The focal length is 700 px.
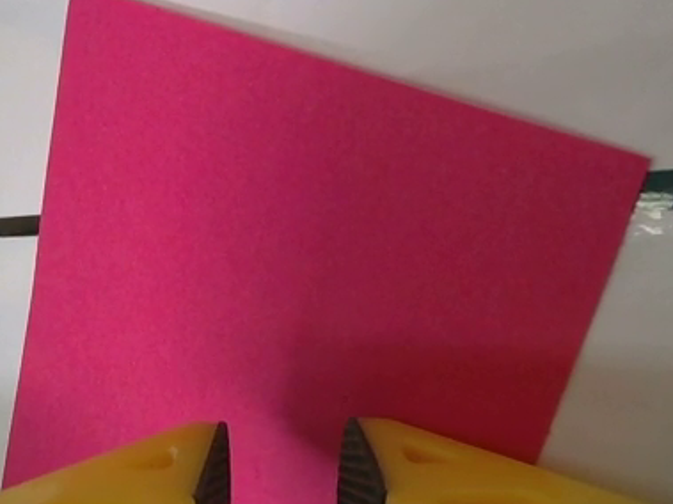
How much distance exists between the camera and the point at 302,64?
9.2cm

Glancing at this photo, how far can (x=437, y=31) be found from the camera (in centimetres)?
8.1

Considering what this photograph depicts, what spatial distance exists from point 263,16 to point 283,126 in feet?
0.051

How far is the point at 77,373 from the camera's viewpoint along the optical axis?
0.425ft

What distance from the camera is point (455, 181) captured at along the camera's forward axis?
0.273 ft

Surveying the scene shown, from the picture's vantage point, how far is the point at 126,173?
0.373 feet

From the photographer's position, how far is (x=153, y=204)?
4.38 inches

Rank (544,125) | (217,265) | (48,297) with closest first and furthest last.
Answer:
(544,125) < (217,265) < (48,297)

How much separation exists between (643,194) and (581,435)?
1.07 inches

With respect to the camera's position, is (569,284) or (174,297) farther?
(174,297)

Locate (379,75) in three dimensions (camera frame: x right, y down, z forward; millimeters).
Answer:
(5, -22, 86)

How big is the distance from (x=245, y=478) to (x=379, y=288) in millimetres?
40

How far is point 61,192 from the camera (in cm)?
12.4

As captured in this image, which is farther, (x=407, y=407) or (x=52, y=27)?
(x=52, y=27)

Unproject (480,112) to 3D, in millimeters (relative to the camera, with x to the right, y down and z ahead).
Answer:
(16, -16, 80)

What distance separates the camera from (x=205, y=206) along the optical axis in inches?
4.15

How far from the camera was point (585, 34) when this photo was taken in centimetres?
7.3

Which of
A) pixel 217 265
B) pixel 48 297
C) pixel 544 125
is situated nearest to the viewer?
pixel 544 125

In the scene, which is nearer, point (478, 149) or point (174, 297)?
point (478, 149)

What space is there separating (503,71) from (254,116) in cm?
3.6

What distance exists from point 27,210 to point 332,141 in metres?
0.071

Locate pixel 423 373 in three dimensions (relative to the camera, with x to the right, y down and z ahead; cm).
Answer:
(1.1, 1.5, 9.0)

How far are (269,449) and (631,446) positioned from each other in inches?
1.98
